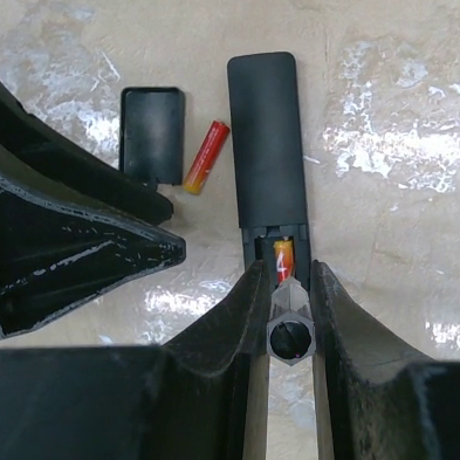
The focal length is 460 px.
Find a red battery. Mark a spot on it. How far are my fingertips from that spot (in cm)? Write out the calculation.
Where the fingertips would meet: pixel (291, 272), depth ≈ 14.9 cm
Red battery: pixel (218, 134), depth ≈ 25.9 cm
Ahead = object depth - fingertip depth = 25.9 - 14.9 = 11.0 cm
Right of the fingertips ≈ -4.2 cm
Down from the fingertips ≈ -6.4 cm
Total distance = √(ahead² + right² + down²) = √(11.0² + (-4.2)² + (-6.4)²) = 13.4 cm
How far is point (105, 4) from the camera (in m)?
0.278
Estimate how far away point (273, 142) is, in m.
0.251
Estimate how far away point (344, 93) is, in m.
0.256
